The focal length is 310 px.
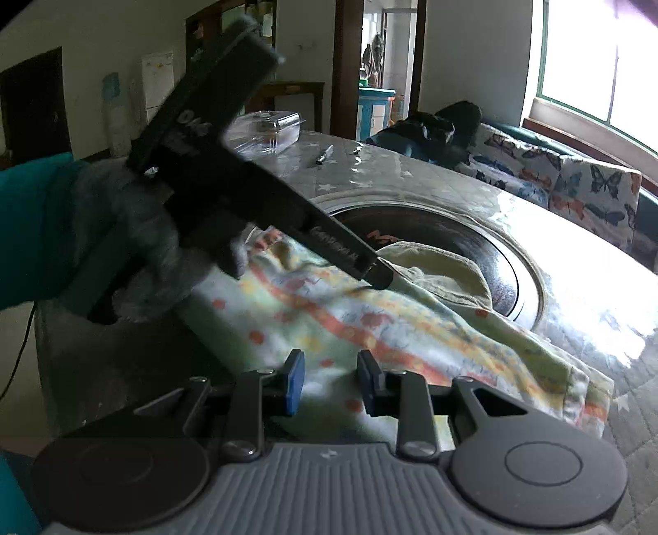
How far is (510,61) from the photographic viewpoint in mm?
1293

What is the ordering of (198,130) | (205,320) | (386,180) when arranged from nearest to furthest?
(198,130), (205,320), (386,180)

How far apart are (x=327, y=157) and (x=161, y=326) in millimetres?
442

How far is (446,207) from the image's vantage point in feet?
1.274

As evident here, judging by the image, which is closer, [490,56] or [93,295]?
[93,295]

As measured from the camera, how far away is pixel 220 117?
126 mm

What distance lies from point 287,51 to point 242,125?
2.709 m

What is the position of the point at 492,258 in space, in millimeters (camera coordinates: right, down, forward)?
(174, -29, 291)

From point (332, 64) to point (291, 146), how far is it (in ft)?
7.426

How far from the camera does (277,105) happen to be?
8.699 feet

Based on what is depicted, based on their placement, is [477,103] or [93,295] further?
[477,103]

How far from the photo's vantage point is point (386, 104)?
3187mm

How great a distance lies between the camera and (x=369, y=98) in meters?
2.871

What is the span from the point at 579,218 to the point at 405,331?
1.726 m

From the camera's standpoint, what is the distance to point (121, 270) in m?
0.140

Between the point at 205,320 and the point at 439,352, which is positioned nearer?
the point at 439,352

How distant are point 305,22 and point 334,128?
1158 millimetres

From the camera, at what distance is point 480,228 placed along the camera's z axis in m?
0.344

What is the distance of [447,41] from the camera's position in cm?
148.2

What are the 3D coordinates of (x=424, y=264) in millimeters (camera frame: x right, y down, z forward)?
(85, -19, 260)

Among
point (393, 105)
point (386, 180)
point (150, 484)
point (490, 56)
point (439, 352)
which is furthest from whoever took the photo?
point (393, 105)

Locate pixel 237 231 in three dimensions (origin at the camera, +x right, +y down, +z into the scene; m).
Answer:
(-0.052, -0.031, 0.170)

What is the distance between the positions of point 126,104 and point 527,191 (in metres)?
4.890
